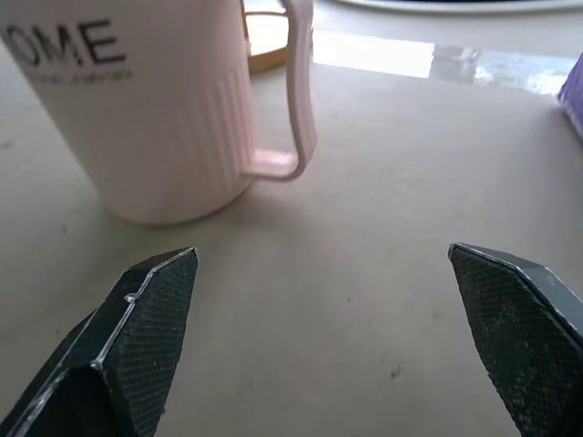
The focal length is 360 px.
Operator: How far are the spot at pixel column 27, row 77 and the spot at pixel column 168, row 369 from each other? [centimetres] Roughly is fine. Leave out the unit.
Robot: 10
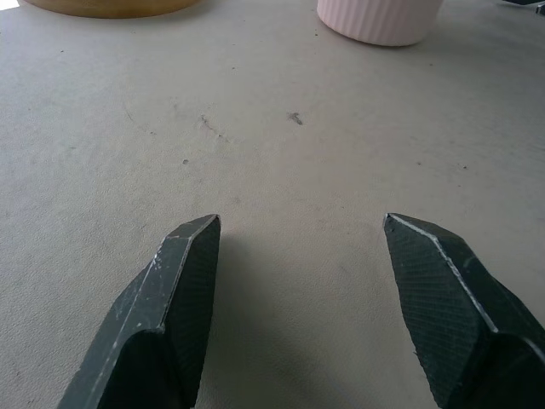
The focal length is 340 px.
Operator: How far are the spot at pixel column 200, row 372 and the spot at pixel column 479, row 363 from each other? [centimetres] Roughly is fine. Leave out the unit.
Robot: 6
